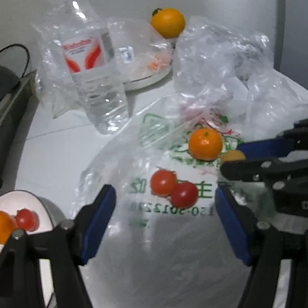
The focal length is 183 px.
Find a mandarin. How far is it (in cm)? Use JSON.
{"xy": [205, 143], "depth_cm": 20.0}
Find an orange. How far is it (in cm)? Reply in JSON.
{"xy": [167, 22], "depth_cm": 40.9}
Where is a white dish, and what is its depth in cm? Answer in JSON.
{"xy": [147, 81], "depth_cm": 33.8}
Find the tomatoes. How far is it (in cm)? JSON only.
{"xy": [174, 188], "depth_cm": 17.4}
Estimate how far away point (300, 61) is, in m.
0.41
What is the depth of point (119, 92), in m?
0.26
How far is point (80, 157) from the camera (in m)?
0.25
